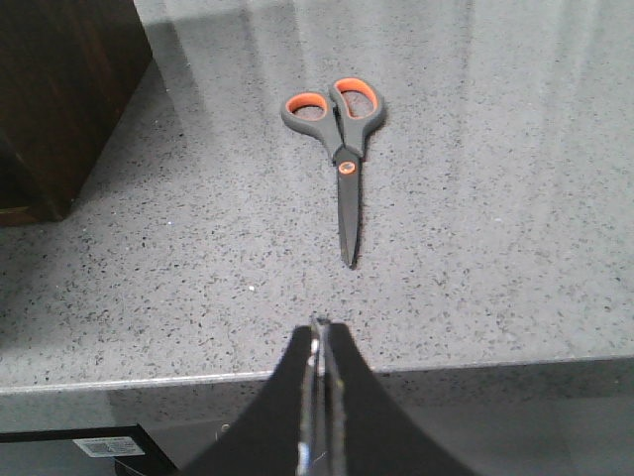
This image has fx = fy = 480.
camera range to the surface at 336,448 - 0.069 meters
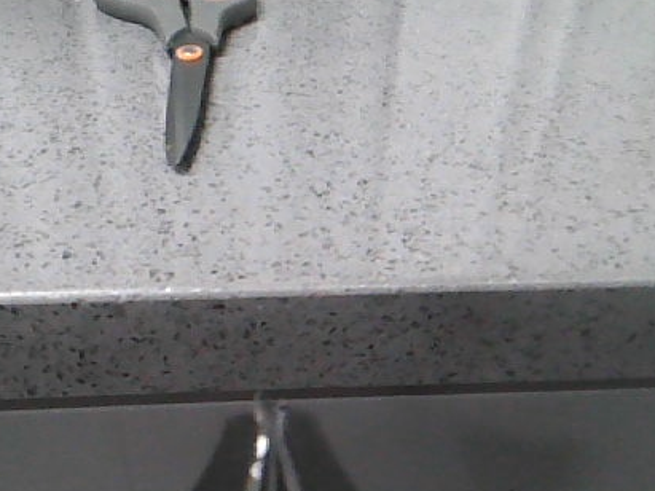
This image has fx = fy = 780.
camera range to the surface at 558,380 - 0.239 meters
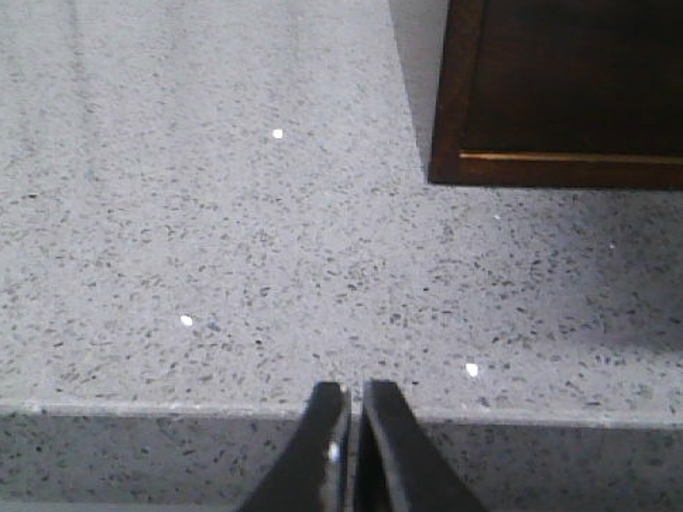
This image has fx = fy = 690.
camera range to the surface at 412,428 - 0.097 meters
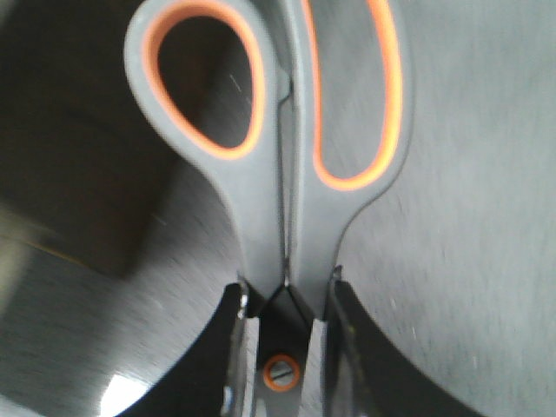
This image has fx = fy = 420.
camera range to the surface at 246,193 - 0.109 meters
